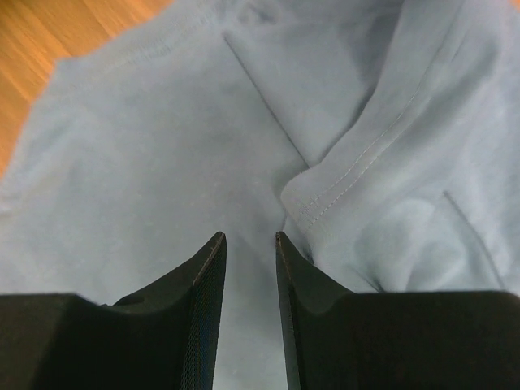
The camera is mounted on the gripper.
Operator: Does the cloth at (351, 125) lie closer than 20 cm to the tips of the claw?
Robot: yes
